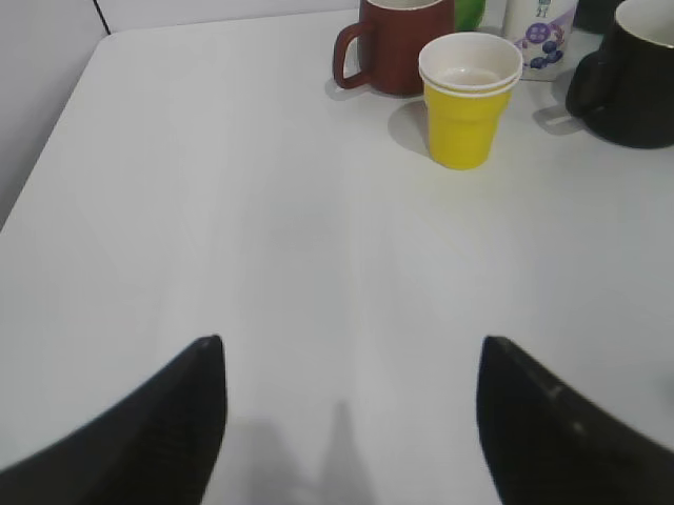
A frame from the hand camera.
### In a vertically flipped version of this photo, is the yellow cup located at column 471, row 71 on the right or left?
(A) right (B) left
A

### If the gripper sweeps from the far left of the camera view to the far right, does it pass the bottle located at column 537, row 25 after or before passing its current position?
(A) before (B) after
B

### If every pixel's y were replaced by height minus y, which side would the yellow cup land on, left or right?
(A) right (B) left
A

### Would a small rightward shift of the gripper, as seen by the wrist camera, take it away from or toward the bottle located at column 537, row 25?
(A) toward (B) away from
A

